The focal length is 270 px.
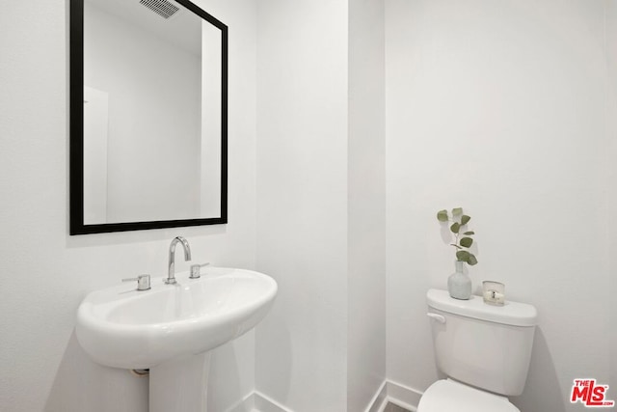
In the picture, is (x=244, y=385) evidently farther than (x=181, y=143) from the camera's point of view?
Yes

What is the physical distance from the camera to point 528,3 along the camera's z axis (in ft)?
4.04

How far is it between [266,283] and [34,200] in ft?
2.39

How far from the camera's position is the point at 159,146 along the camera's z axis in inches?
42.7

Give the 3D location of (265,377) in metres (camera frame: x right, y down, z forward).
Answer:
(-0.22, 0.88, 1.38)

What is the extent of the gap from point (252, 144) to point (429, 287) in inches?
47.6

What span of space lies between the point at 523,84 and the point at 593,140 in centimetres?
36

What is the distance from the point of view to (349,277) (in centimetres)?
116

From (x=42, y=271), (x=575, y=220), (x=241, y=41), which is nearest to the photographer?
(x=42, y=271)

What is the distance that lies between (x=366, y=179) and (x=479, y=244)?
0.64 metres

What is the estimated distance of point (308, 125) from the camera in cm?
124

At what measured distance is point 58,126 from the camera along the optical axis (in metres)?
0.80

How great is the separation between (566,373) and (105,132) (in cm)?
207

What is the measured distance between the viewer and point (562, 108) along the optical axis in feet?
3.83

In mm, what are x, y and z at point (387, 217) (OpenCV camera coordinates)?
(454, 67, 1553)

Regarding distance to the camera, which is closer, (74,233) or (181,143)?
(74,233)

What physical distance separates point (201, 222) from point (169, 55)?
2.32 ft

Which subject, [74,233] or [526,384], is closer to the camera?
[74,233]

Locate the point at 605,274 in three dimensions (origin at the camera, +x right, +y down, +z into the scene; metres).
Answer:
(1.22, 0.28, 1.10)

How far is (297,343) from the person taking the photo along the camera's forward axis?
1284 mm

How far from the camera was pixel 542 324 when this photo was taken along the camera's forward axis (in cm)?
121

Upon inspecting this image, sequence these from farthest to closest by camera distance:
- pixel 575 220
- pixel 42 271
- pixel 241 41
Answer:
pixel 241 41
pixel 575 220
pixel 42 271

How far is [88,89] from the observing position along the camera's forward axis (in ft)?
2.85
